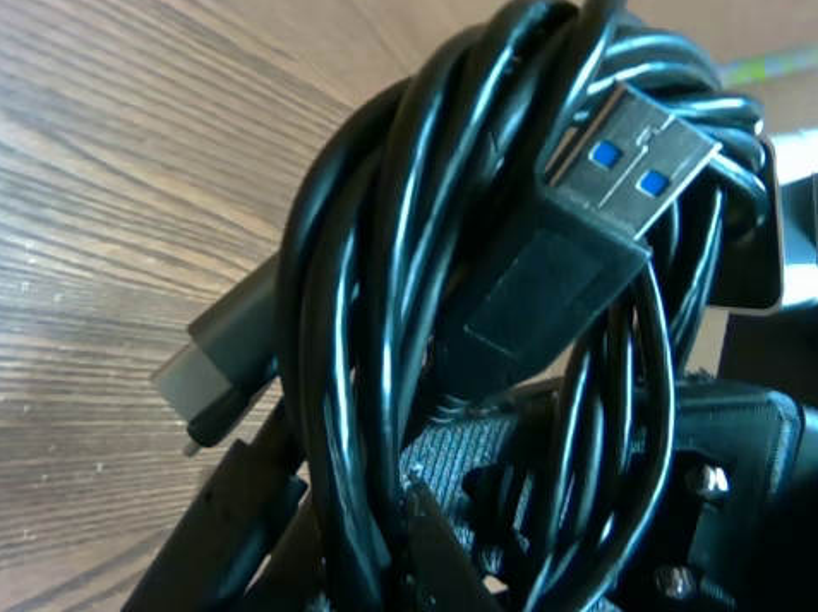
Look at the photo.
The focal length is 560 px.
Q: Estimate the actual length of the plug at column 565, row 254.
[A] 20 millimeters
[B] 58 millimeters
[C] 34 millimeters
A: B
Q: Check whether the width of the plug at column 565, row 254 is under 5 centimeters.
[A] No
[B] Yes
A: B
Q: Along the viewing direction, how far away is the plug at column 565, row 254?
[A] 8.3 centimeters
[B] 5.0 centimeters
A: A
